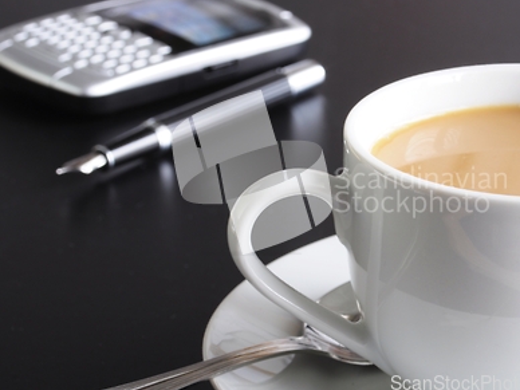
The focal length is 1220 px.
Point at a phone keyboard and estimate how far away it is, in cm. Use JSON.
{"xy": [91, 44], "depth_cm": 46.7}
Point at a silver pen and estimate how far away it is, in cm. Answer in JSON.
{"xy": [169, 119], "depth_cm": 41.9}
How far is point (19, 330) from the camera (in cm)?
33.5
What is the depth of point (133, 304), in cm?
34.4
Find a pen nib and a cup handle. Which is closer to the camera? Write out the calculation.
Pen nib: at (85, 164), depth ~ 39.6 cm
Cup handle: at (270, 279), depth ~ 30.6 cm
Comparison: 30.6 < 39.6
Closer: cup handle
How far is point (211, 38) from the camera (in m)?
0.473
